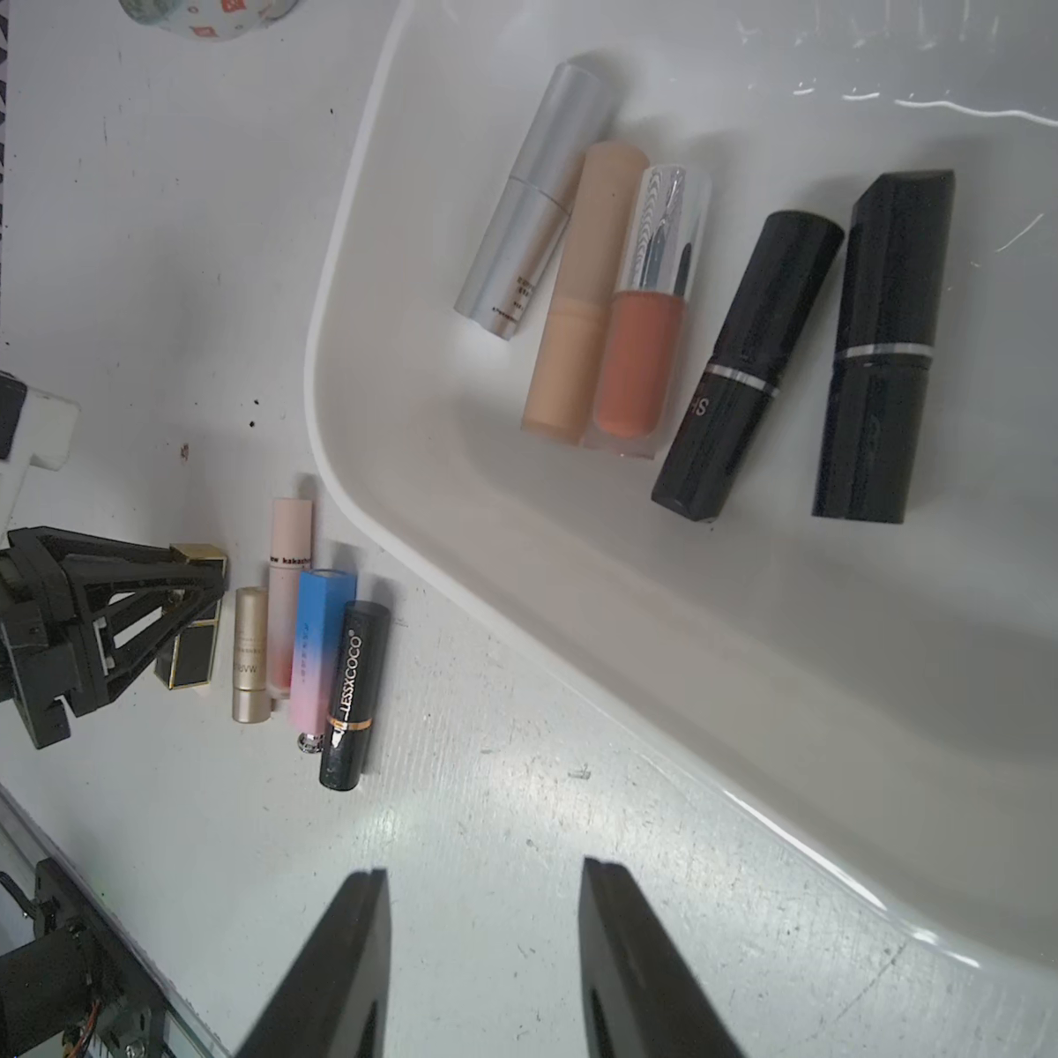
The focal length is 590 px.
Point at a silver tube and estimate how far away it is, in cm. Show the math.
Pixel: (541, 191)
Edges: (505, 183), (570, 211)
Apparent size = sqrt((570 - 505)^2 + (211 - 183)^2) = 71 px
Actual size ≈ 2.3 cm
Depth = focal length * actual size / apparent size = 590 * 2.3 / 71 = 19.1 cm
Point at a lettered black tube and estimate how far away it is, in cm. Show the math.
Pixel: (352, 698)
Edges: (337, 791), (372, 602)
Apparent size = sqrt((372 - 337)^2 + (791 - 602)^2) = 192 px
Actual size ≈ 8.0 cm
Depth = focal length * actual size / apparent size = 590 * 8.0 / 192 = 24.6 cm
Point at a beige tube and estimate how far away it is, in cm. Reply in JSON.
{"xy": [577, 293], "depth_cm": 18.5}
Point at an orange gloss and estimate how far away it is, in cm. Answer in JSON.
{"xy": [647, 359], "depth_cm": 17.1}
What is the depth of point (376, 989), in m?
0.084
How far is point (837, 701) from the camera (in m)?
0.160
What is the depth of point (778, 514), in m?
0.168
